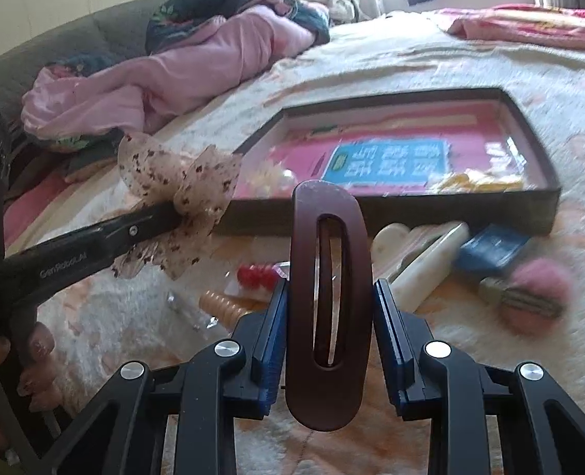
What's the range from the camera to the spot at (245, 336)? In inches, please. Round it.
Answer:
4 inches
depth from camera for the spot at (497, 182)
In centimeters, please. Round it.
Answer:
20 centimeters
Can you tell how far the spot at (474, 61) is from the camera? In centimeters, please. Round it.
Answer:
48 centimeters
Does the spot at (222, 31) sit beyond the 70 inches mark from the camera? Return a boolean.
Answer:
False
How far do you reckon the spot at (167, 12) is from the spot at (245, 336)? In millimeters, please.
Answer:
1416 millimeters
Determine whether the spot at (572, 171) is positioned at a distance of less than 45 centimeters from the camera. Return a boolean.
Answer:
True
